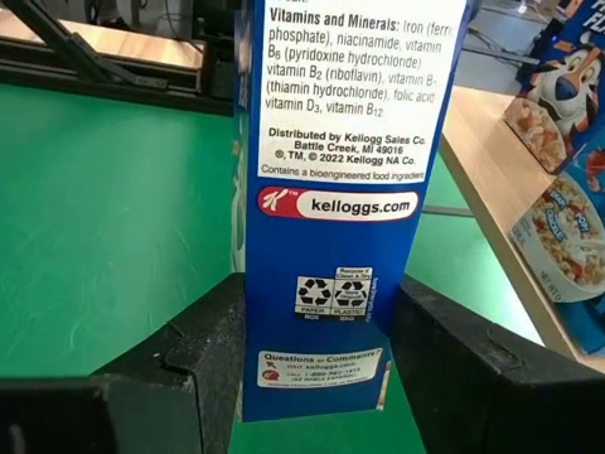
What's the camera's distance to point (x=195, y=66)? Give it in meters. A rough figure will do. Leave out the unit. 0.55
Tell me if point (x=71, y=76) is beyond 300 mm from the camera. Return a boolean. True
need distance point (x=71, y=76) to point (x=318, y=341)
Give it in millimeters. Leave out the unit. 486
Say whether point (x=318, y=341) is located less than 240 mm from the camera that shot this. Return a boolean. True
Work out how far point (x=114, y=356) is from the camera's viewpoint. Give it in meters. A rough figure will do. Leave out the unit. 0.27
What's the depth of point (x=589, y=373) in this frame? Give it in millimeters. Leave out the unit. 61
